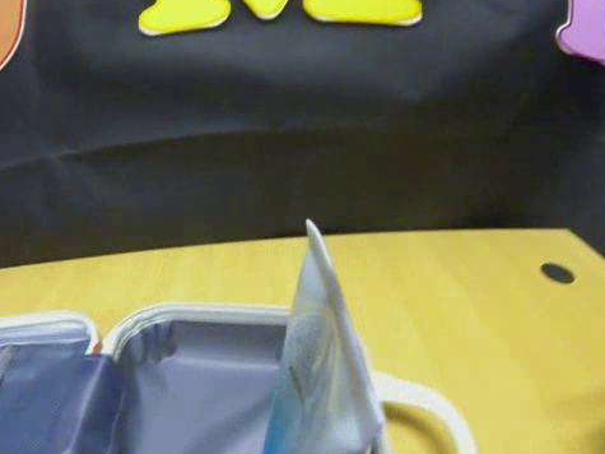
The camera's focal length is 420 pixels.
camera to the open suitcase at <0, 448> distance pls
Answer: Seen from the camera, the open suitcase at <0, 448> lies at a depth of 19.4cm.
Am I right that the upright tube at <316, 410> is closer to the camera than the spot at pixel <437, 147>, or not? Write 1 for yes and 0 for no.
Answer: 1
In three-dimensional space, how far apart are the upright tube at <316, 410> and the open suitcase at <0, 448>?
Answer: The distance separating the upright tube at <316, 410> and the open suitcase at <0, 448> is roughly 28.5cm.
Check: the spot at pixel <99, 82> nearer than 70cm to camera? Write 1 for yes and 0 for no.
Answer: 1
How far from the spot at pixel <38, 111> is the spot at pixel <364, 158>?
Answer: The direct distance between the spot at pixel <364, 158> and the spot at pixel <38, 111> works out to 45.4cm.
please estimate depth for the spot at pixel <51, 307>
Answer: The camera is separated from the spot at pixel <51, 307> by 46.2cm.
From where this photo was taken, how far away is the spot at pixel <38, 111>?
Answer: The distance from the camera to the spot at pixel <38, 111> comes out to 45.0cm.
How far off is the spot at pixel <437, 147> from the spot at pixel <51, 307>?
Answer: The real-world distance between the spot at pixel <51, 307> and the spot at pixel <437, 147> is approximately 58.3cm.
